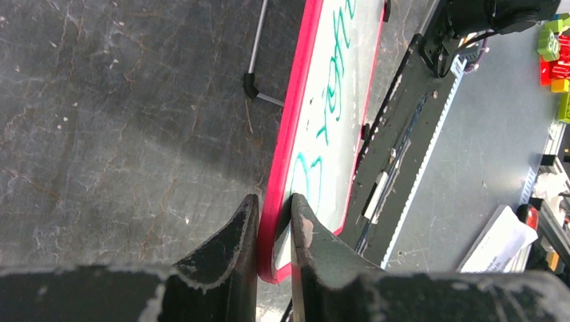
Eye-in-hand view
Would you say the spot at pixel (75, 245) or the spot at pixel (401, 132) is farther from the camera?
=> The spot at pixel (401, 132).
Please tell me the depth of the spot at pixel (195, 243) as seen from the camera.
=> Around 327 mm.
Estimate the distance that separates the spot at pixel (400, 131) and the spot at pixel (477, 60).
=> Roughly 241 mm in a straight line.
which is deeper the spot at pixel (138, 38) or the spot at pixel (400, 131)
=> My answer is the spot at pixel (400, 131).
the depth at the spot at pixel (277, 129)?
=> 375 mm.
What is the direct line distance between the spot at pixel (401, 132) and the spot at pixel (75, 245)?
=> About 419 mm, straight-line.
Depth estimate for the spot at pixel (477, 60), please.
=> Roughly 602 mm.
